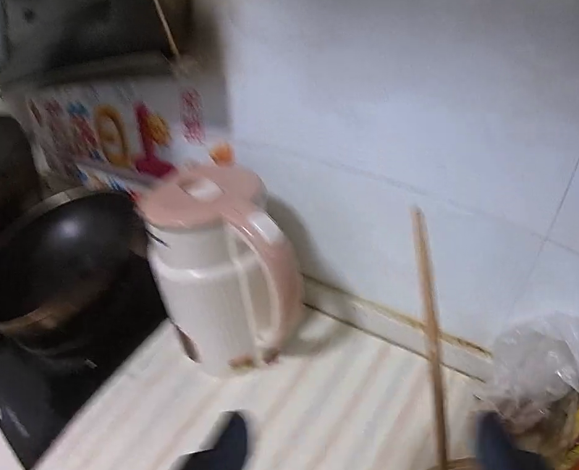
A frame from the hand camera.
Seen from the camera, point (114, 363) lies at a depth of 0.481 m.
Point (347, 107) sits 0.364 m from the camera.
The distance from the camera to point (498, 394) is 0.372 m.
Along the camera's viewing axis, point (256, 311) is 0.403 m out.
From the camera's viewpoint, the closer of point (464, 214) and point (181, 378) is point (464, 214).
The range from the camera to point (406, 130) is 0.340 m.
